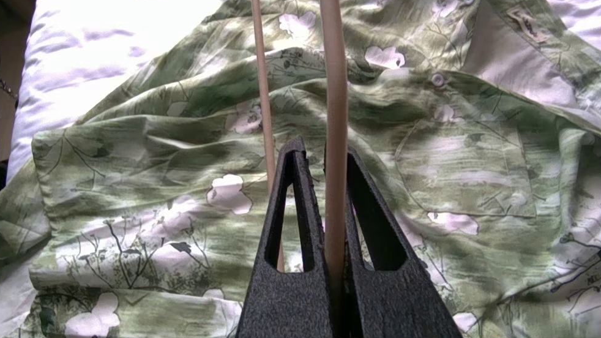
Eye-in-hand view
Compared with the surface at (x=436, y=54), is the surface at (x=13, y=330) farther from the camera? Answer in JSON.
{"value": false}
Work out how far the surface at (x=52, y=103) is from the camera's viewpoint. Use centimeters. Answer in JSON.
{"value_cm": 45.7}
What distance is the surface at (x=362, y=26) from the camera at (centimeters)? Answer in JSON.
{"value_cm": 45.8}
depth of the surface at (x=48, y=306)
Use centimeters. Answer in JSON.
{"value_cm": 33.5}
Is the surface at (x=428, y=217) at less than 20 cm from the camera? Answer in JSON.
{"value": false}
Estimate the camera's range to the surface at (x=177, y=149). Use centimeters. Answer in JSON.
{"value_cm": 38.9}
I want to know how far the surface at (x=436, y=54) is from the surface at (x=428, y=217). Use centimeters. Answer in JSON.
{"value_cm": 19.3}
